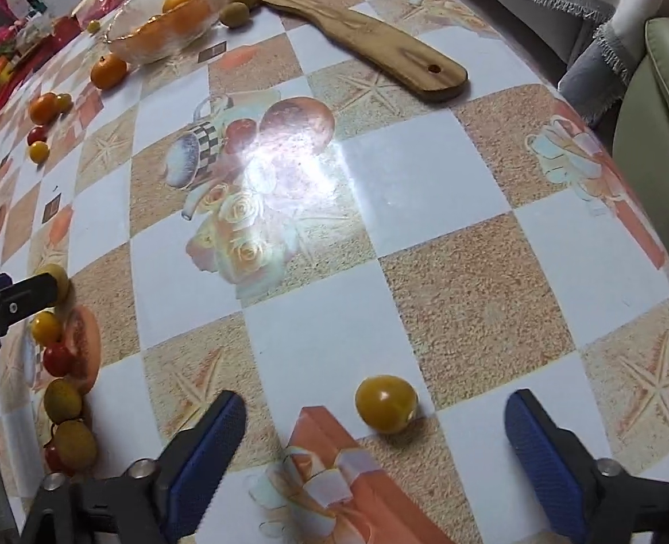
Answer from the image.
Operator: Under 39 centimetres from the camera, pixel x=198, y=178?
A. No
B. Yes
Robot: B
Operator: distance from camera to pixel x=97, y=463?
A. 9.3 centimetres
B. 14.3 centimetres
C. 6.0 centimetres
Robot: B
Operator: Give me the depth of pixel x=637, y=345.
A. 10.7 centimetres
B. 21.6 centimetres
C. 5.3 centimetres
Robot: A
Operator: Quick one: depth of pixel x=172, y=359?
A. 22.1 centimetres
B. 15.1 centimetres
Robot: B
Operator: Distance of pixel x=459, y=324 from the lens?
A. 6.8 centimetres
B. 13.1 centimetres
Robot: B
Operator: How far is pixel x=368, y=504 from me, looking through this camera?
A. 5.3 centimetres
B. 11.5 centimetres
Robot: B
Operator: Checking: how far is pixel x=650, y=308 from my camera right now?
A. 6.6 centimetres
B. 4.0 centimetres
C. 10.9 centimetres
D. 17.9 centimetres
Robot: C
